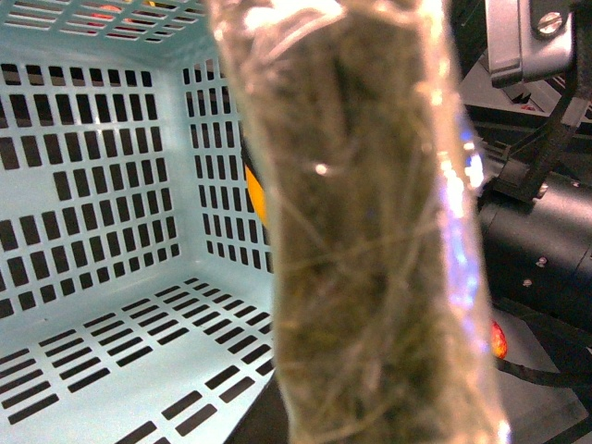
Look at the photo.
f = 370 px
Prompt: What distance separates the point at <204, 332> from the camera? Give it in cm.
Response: Approximately 29.3 cm.

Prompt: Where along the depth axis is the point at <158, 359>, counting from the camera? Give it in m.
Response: Approximately 0.266 m.

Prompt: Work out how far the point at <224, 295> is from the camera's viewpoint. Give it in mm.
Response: Approximately 342 mm.

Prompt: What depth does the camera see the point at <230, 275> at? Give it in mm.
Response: Approximately 356 mm.

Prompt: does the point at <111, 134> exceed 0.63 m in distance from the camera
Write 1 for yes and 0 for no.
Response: 0

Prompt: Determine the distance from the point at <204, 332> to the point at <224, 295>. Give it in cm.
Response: Approximately 5.3 cm.

